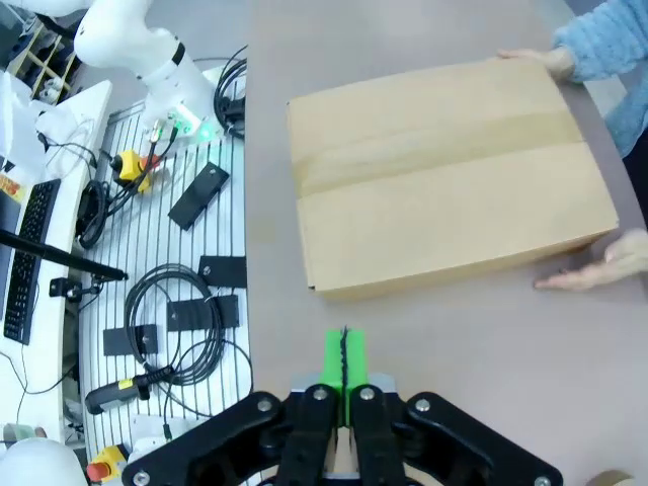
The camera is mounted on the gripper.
1. Please determine how far apart the white slatted platform @ (152, 303) and the spot at (352, 238) are. Use cm.
50.7
2. between the spot at (204, 36) and the white slatted platform @ (152, 303) which is further from camera
spot at (204, 36)
3. depth check: the spot at (492, 270) vs the spot at (206, 240), which is farther
spot at (206, 240)
4. How do the spot at (352, 238) and the spot at (134, 136) compare, which is closer to the camera?
spot at (352, 238)
5. How far does the spot at (60, 196) lie from the point of view of this shot, in cm?
75.4
6. What's the distance to the spot at (137, 303) from the camera position, in cm?
66.2
7. How far is the spot at (206, 240) located from the spot at (60, 196), in cm?
46.7
8. What's the 3D distance the spot at (137, 303) to the spot at (492, 270), in cm?
64.2
